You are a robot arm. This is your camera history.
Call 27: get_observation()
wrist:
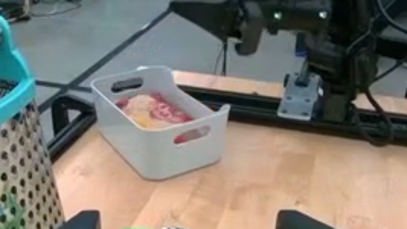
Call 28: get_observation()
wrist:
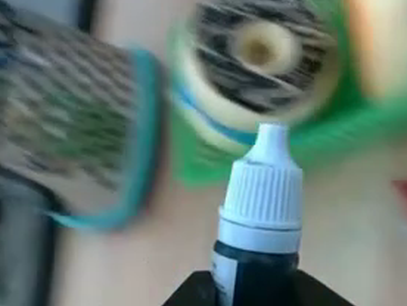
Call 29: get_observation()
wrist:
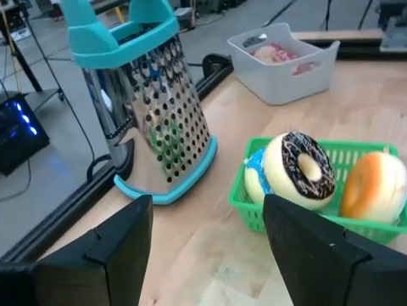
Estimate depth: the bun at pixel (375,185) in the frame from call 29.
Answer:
Looks like 24.4 centimetres.
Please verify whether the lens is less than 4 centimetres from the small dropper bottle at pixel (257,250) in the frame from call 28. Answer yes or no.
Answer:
No
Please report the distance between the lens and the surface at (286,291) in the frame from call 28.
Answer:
Around 9.2 centimetres.
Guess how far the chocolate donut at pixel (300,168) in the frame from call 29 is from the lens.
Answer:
I'd estimate 27.2 centimetres.
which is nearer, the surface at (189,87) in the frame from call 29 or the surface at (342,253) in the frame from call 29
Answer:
The surface at (342,253) in the frame from call 29 is in front.
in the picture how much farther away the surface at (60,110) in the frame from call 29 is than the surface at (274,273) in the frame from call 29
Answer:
About 244.3 centimetres further away.
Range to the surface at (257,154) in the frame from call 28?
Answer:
The surface at (257,154) in the frame from call 28 sits about 9.5 centimetres away.
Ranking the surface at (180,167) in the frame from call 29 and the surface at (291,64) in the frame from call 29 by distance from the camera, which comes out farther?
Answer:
the surface at (291,64) in the frame from call 29
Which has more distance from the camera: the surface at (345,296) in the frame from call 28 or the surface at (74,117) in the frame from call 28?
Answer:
That's the surface at (74,117) in the frame from call 28.
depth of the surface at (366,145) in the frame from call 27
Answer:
75.3 centimetres from the camera.
